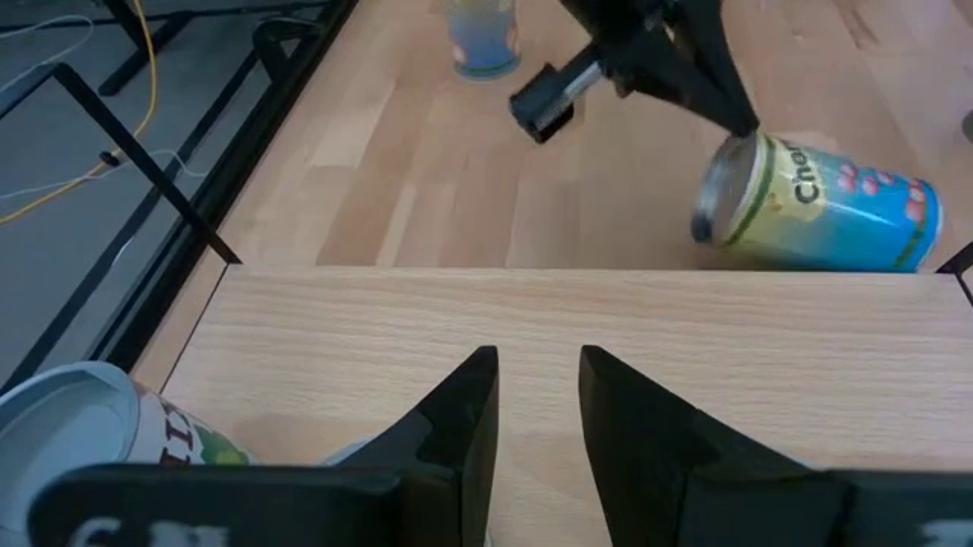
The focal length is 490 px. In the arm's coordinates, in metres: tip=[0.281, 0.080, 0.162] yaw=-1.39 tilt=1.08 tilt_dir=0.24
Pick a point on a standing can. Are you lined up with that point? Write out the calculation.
Standing can: pixel (91, 433)
Going straight down, the gripper lands at: (553, 520)
Gap right in the picture ≈ -0.151 m
Gap up in the picture ≈ 0.011 m
Picture right, in the arm's axes = (cos(yaw), sin(yaw)) = (cos(-1.39), sin(-1.39)) = (0.180, -0.984)
Picture up, in the arm's axes = (-sin(yaw), cos(yaw)) = (0.984, 0.180)
Move = gap right × picture right + gap up × picture up = -0.151 × (0.180, -0.984) + 0.011 × (0.984, 0.180) = (-0.016, 0.151) m
New position = tip + move = (0.281, 0.080) + (-0.016, 0.151) = (0.265, 0.231) m
Length of the move = √((-0.016)² + 0.151²) = 0.152 m
Lined up (within 0.02 m)? 0.152 ≥ 0.02, so no
